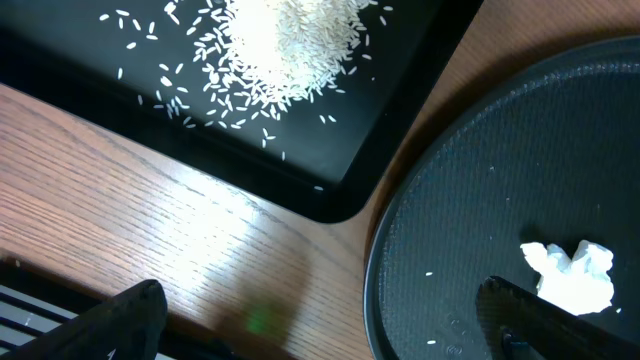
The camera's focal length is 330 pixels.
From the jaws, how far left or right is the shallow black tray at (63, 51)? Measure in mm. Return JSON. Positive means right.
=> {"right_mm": -159}
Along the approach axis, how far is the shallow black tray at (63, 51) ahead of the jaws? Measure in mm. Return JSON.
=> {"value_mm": 142}
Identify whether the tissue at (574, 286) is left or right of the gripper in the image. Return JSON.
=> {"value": "right"}
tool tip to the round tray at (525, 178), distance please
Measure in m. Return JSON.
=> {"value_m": 0.221}
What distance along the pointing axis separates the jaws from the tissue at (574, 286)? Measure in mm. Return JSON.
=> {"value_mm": 120}
